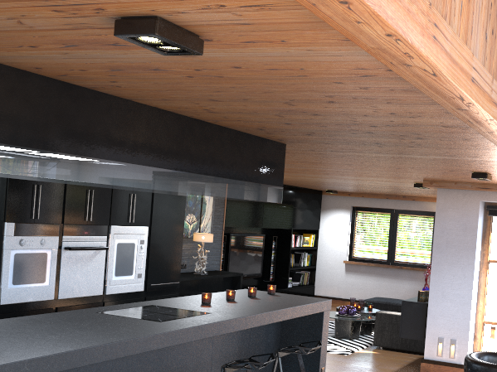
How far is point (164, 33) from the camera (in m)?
2.236
